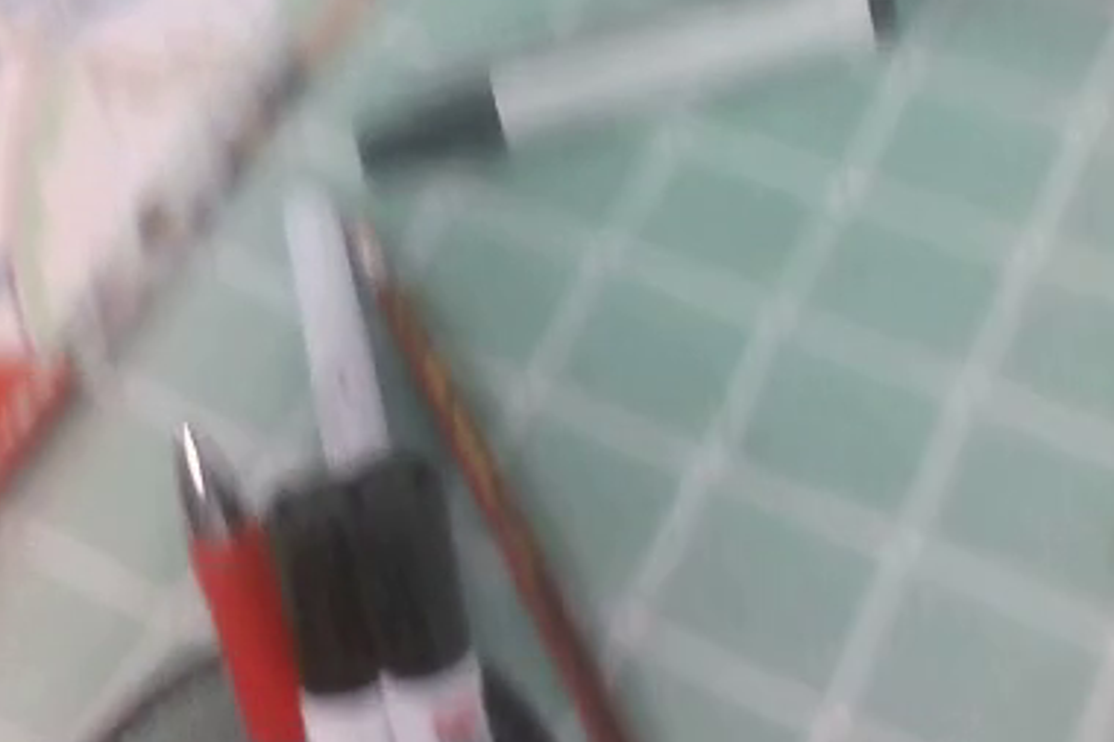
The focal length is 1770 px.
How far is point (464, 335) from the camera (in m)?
0.434
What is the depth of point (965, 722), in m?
0.357
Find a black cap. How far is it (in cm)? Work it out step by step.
Pixel: (411, 579)
Endpoints: (390, 459), (428, 675)
Size in pixels = √((428 − 390)² + (675 − 459)²) = 219 px
Actual size ≈ 3.3 cm
Distance = focal length × actual size / size in pixels = 1770 × 3.3 / 219 = 26.7 cm
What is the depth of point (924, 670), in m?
0.365
